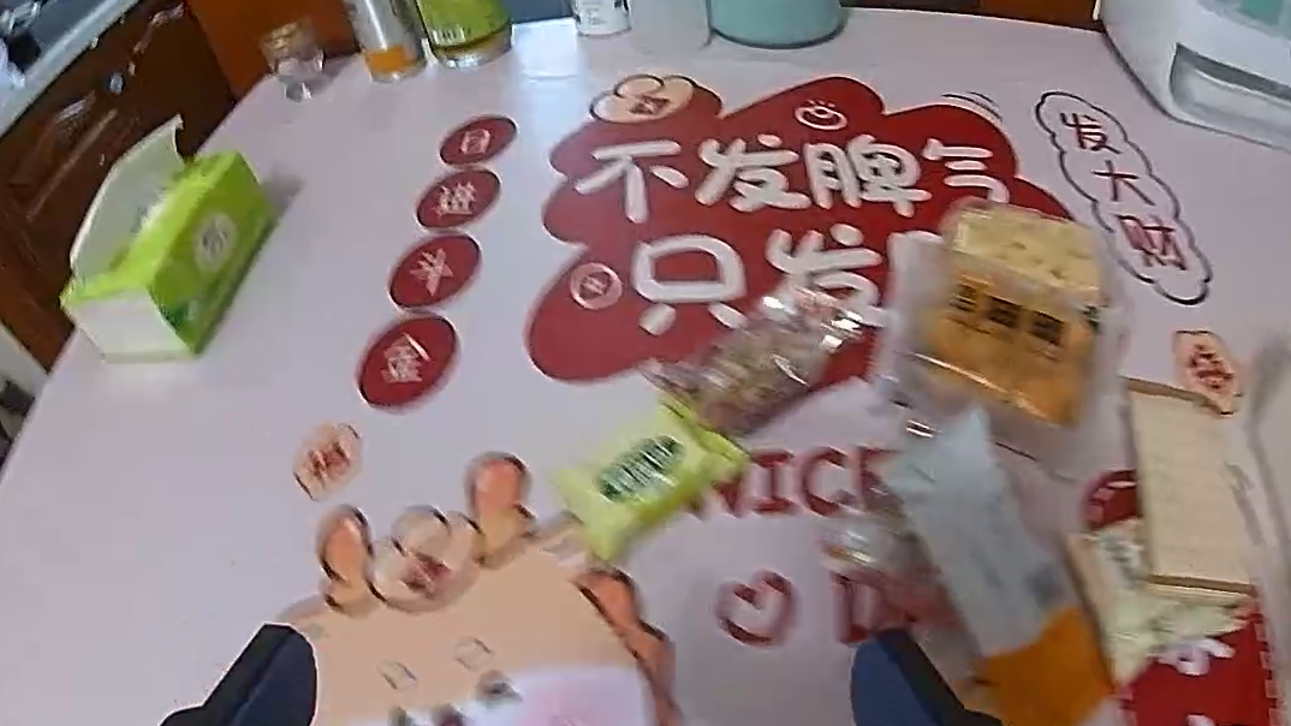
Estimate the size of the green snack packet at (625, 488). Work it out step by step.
Physical span: about 6.5 cm
Edges: (578, 521), (709, 431)
Apparent span = sqrt((709 - 578)^2 + (521 - 431)^2) = 159 px
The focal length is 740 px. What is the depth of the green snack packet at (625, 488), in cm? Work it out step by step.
Depth = focal length * physical span / apparent span = 740 * 6.5 / 159 = 30.3 cm
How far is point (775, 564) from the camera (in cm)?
28.0
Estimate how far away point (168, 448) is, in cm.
37.6
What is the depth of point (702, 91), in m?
0.478
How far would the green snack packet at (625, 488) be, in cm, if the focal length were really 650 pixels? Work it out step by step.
Depth = focal length * physical span / apparent span = 650 * 6.5 / 159 = 26.6 cm
